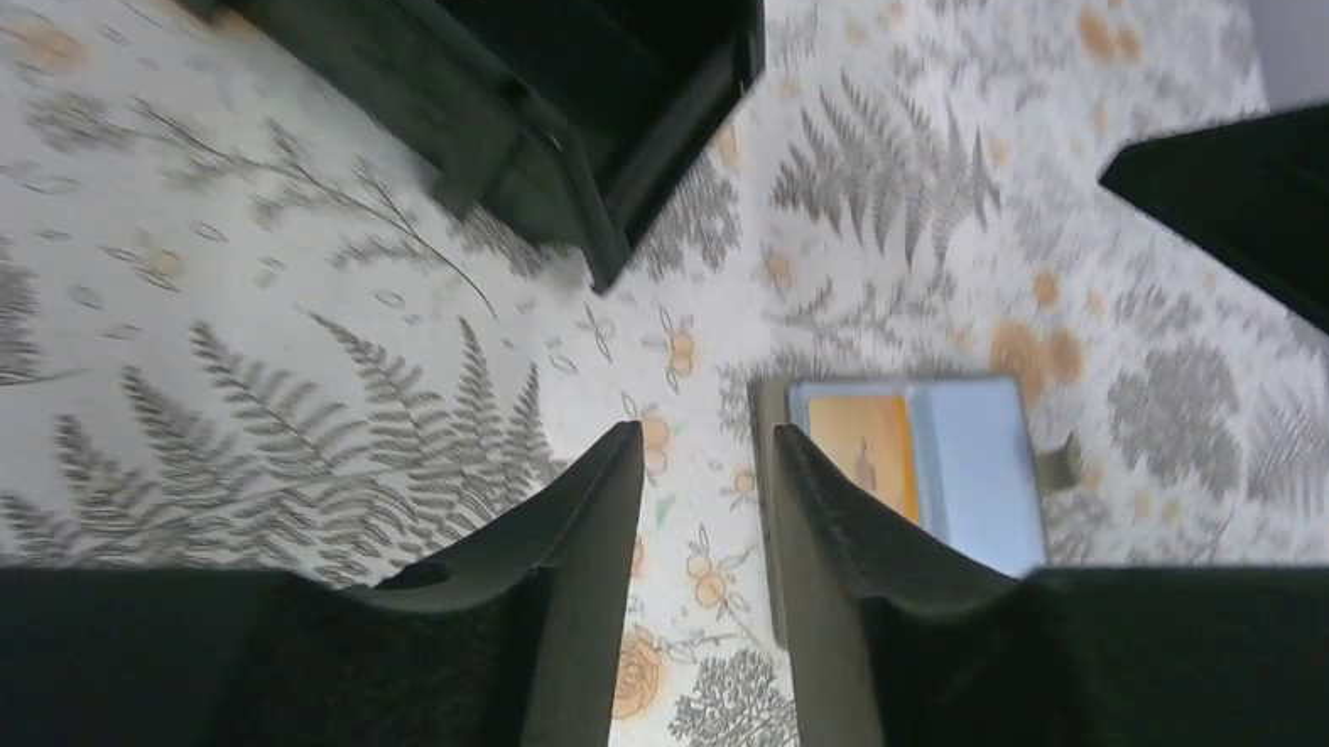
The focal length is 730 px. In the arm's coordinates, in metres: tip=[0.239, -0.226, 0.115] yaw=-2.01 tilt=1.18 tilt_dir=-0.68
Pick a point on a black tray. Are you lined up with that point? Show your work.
Black tray: pixel (559, 83)
Going straight down, the gripper lands at: (547, 474)
Gap right in the picture ~ -0.004 m
Gap up in the picture ~ 0.146 m
Picture right, in the arm's axes = (cos(yaw), sin(yaw)) = (cos(-2.01), sin(-2.01)) = (-0.425, -0.905)
Picture up, in the arm's axes = (-sin(yaw), cos(yaw)) = (0.905, -0.425)
Move = gap right * picture right + gap up * picture up = -0.004 * (-0.425, -0.905) + 0.146 * (0.905, -0.425) = (0.134, -0.058) m
New position = tip + move = (0.239, -0.226) + (0.134, -0.058) = (0.373, -0.284) m
Distance to move = sqrt(0.134**2 + (-0.058)**2) = 0.146 m
Lined up (within 0.02 m)? 0.146 >= 0.02, so no
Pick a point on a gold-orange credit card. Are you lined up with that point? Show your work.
Gold-orange credit card: pixel (857, 421)
Going straight down, the gripper lands at: (547, 474)
Gap right in the picture ~ 0.124 m
Gap up in the picture ~ 0.026 m
Picture right, in the arm's axes = (cos(yaw), sin(yaw)) = (cos(-2.01), sin(-2.01)) = (-0.425, -0.905)
Picture up, in the arm's axes = (-sin(yaw), cos(yaw)) = (0.905, -0.425)
Move = gap right * picture right + gap up * picture up = 0.124 * (-0.425, -0.905) + 0.026 * (0.905, -0.425) = (-0.029, -0.123) m
New position = tip + move = (0.239, -0.226) + (-0.029, -0.123) = (0.210, -0.349) m
Distance to move = sqrt((-0.029)**2 + (-0.123)**2) = 0.126 m
Lined up (within 0.02 m)? 0.126 >= 0.02, so no
